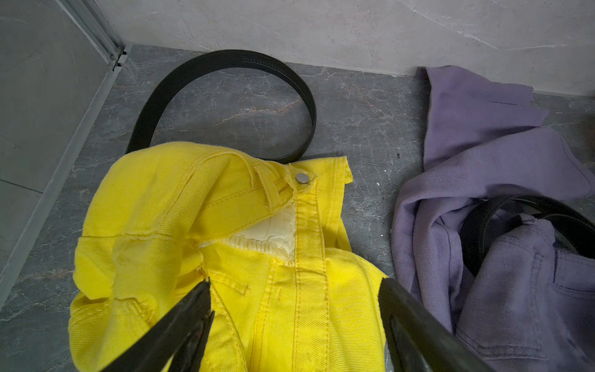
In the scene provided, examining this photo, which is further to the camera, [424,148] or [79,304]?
[424,148]

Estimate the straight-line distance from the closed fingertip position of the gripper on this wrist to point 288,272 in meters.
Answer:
0.130

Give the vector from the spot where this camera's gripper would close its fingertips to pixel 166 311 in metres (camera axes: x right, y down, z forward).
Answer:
(-0.092, 0.038, 0.051)

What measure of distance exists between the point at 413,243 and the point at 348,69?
1.077ft

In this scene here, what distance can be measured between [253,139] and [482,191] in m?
0.346

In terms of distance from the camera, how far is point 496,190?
11.65 inches

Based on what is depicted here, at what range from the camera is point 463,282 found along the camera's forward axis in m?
0.276

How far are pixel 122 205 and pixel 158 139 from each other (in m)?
0.161

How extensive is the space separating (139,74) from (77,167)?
0.182m

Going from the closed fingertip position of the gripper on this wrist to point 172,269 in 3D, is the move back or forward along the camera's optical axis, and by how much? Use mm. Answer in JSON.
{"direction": "forward", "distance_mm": 56}

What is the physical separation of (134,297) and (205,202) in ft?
0.255

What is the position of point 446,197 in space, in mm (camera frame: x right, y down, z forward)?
(210, 27, 292)

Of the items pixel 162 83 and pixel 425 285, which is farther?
pixel 162 83

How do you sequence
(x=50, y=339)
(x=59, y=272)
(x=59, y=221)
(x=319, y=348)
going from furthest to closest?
(x=59, y=221)
(x=59, y=272)
(x=50, y=339)
(x=319, y=348)

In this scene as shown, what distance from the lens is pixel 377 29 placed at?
367 mm

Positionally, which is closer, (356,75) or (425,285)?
(425,285)

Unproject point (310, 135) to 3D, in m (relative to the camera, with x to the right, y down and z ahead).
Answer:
(0.020, -0.061, 0.321)

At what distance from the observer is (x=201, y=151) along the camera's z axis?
0.636ft

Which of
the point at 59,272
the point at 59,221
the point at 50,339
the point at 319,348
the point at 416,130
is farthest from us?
the point at 416,130

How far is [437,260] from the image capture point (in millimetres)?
274

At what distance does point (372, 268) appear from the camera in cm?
25.1

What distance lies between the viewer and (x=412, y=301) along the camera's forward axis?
72mm

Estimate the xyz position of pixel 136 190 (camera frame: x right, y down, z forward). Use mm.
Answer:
(-156, 12, 202)

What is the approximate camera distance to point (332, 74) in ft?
1.341

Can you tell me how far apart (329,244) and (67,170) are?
404mm

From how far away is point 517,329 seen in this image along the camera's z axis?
21.4cm

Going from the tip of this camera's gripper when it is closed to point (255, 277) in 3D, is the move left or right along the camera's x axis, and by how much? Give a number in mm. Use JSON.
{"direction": "left", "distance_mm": 38}
